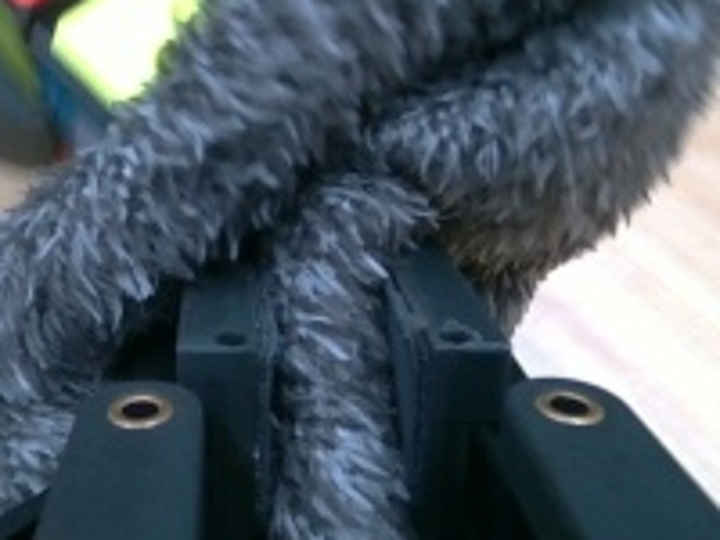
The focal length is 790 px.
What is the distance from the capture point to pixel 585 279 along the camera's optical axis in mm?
258

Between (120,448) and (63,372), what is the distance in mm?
24

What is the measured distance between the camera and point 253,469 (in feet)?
0.245

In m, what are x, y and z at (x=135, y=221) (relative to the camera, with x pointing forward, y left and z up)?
(0.080, 0.024, 0.005)

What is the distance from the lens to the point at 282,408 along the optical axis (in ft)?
0.271

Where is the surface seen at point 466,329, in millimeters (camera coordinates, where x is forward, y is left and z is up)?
(77, -10, -6)

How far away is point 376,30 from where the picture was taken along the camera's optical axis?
0.079 metres

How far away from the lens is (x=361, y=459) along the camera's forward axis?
0.081 m

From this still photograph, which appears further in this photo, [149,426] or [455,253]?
[455,253]

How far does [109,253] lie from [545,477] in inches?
1.85

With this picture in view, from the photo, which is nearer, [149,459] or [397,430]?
[149,459]

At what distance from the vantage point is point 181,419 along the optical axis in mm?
66

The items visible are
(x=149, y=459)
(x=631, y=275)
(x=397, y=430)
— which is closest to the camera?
(x=149, y=459)

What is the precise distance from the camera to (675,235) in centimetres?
27.3

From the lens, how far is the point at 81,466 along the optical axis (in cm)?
6.0

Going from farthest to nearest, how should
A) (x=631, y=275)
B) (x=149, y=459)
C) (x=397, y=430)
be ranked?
(x=631, y=275)
(x=397, y=430)
(x=149, y=459)

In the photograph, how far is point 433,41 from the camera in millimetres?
81

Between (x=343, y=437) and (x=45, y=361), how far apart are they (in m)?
0.033

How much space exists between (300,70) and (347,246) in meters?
0.020

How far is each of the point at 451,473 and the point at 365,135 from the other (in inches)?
1.42

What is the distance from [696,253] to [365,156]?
0.210m

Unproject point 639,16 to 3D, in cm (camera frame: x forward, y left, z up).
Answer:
(8.5, -2.8, 2.6)
